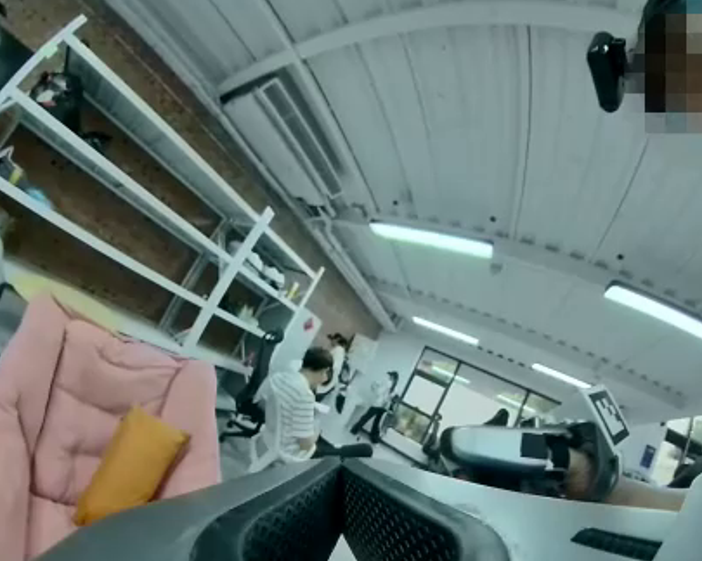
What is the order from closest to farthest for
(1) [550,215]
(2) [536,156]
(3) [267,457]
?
1. (3) [267,457]
2. (2) [536,156]
3. (1) [550,215]

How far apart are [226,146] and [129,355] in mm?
2416

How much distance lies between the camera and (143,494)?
1.303 ft

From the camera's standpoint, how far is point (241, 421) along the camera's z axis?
223.8cm

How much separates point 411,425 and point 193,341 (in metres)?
4.991

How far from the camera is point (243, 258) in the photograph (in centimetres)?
210.8

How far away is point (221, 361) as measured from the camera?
215.4 cm

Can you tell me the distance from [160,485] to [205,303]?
1.619m

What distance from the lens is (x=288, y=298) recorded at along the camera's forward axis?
2.725m

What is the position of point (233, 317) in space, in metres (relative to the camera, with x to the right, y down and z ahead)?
(-1.048, 0.309, 2.177)

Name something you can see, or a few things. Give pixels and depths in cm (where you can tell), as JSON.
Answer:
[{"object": "pink chair", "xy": [32, 426]}, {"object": "pillow", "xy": [130, 464], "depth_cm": 41.8}]

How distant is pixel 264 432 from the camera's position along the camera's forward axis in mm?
1329

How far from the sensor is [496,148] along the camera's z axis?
170.2 centimetres

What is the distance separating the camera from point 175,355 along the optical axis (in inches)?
29.93

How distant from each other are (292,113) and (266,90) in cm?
27.9

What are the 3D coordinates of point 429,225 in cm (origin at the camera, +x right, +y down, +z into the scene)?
(81.8, -58.7, 276.0)

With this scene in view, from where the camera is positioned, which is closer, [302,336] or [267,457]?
[267,457]

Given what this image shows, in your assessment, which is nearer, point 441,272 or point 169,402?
point 169,402
